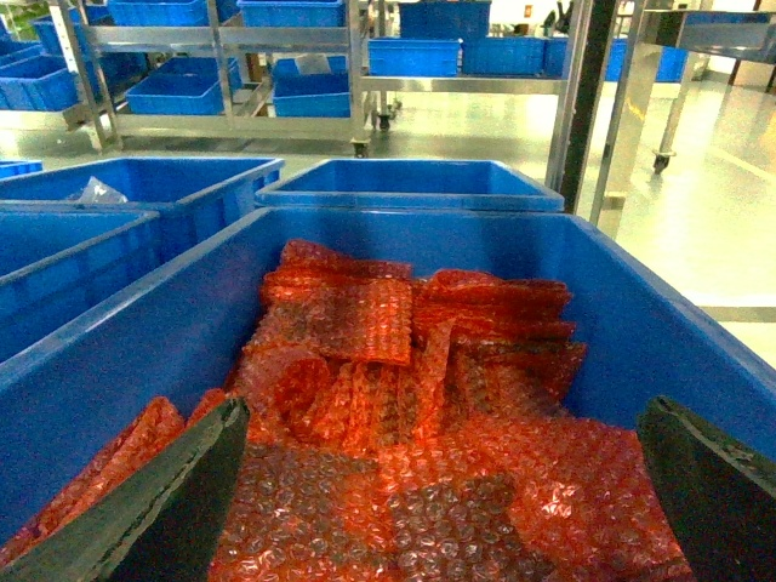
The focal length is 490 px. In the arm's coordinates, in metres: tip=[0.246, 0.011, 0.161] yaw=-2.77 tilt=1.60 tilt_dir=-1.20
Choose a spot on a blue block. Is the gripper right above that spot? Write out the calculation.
Blue block: pixel (66, 260)
Going straight down, the gripper lands: below the image
Gap right in the image: about -0.278 m
Gap up in the image: about 0.275 m
Image right, in the arm's axes = (cos(yaw), sin(yaw)) = (cos(-2.77), sin(-2.77)) = (-0.932, -0.363)
Image up, in the arm's axes = (-sin(yaw), cos(yaw)) = (0.363, -0.932)
Move = gap right * image right + gap up * image up = -0.278 * (-0.932, -0.363) + 0.275 * (0.363, -0.932) = (0.359, -0.155) m
Goal = tip + move = (0.246, 0.011) + (0.359, -0.155) = (0.605, -0.144) m
Distance to move = sqrt(0.359^2 + (-0.155)^2) = 0.391 m
Lined up (within 0.02 m)? 0.391 >= 0.02, so no
